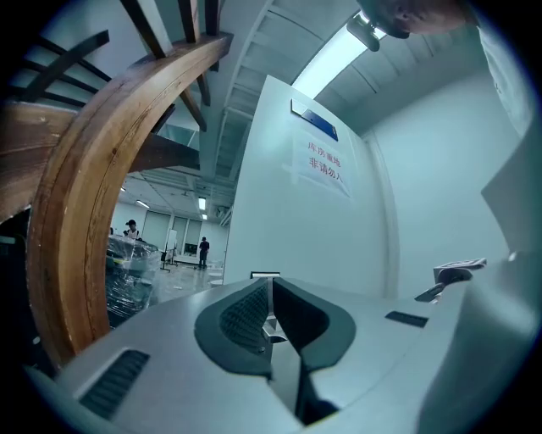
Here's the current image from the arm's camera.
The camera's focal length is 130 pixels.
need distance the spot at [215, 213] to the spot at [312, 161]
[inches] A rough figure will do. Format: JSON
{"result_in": 174}
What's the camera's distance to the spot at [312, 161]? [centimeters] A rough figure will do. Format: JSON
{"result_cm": 43}
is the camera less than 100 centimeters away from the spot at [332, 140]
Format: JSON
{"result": true}
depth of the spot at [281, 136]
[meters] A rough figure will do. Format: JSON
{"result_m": 0.39}
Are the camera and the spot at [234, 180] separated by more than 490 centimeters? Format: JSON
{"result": false}
